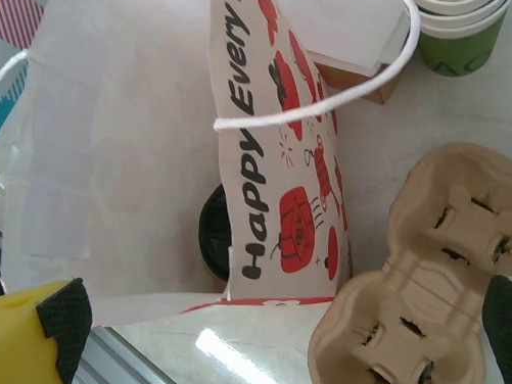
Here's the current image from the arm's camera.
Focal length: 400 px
### Would tapping the red-and-white paper bag @ (x=121, y=106) from the left move it closer to the middle of the image?
[A] yes
[B] no
[A]

### To set a sponge in the opposite half of the image from the part of the red-and-white paper bag @ (x=121, y=106), should the robot put it in the left or right half?
[A] left
[B] right
[B]

